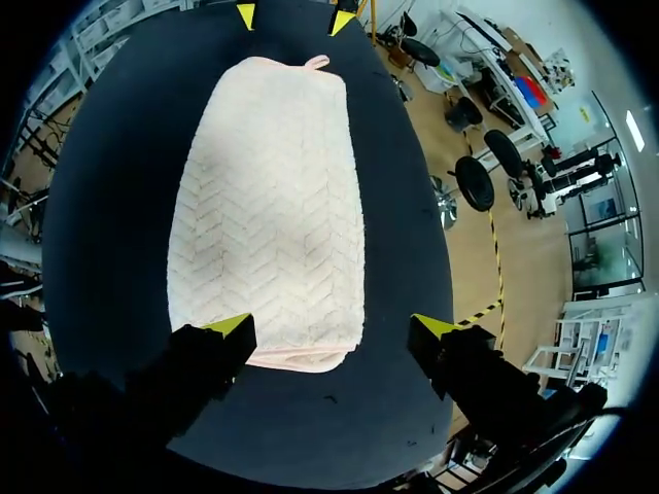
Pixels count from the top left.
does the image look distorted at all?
yes, strong fisheye curve
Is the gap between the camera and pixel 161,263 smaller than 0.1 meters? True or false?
false
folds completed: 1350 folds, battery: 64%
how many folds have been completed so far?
1350 folds
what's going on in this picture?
a pale towel is laid out on a dark table between black grippers with yellow tips, with a cluttered lab-like room around it.
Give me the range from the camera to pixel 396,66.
1.398 meters
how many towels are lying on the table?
just one
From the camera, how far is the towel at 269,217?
0.197 meters
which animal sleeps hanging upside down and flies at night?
bats sleep hanging upside down and fly at night.
